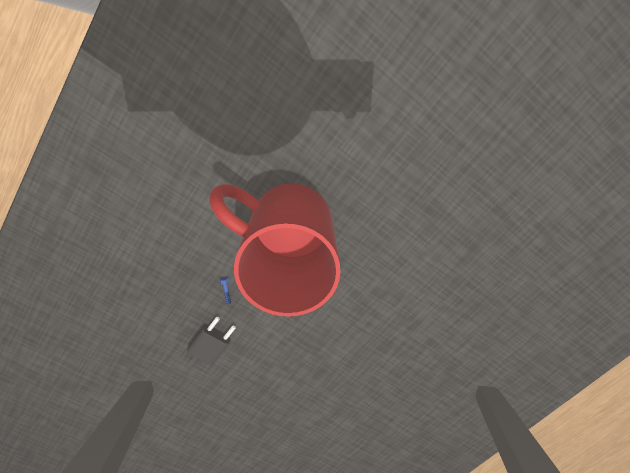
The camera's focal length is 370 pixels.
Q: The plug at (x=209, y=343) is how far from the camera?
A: 379 millimeters.
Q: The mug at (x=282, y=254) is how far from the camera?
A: 351 millimeters.
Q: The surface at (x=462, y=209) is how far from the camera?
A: 340 millimeters.
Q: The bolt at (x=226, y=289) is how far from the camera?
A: 363 millimeters.
